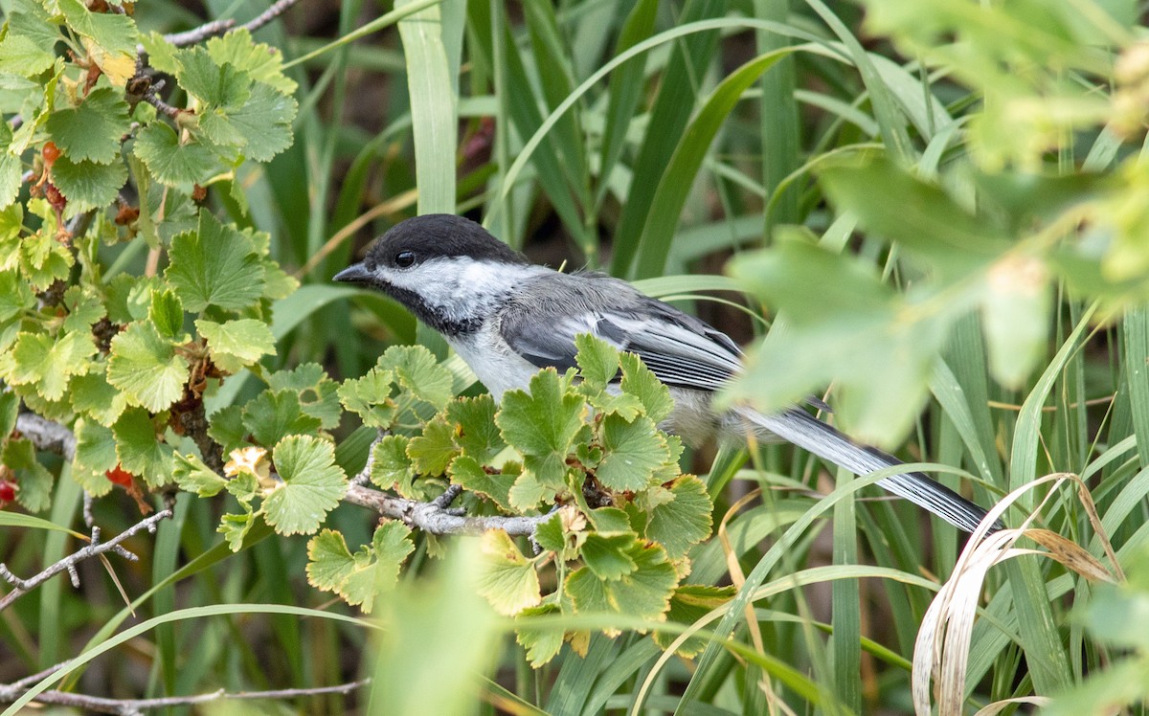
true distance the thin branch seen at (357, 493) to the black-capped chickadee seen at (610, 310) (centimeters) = 7.8
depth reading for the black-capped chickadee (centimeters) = 31.2
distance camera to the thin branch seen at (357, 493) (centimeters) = 25.5
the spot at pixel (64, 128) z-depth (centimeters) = 24.0
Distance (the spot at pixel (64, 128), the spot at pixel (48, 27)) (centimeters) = 1.6
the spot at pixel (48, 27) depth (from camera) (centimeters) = 24.0
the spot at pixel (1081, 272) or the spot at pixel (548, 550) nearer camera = spot at pixel (1081, 272)
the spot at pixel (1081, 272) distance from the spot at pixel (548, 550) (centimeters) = 9.1
